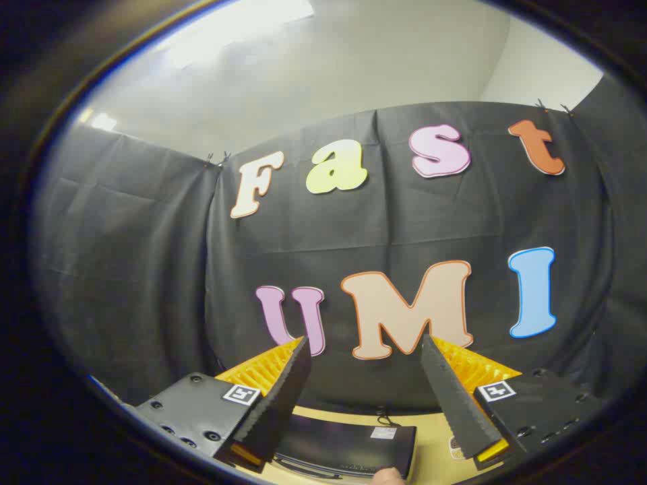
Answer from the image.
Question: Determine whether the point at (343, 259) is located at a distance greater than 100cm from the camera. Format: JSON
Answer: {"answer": false}

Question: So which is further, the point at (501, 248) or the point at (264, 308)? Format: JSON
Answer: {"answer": "point at (264, 308)"}

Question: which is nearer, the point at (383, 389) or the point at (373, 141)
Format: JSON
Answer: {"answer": "point at (383, 389)"}

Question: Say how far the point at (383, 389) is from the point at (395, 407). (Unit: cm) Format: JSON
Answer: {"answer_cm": 10.8}

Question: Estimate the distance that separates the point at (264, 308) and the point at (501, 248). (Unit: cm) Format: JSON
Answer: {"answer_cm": 82.7}

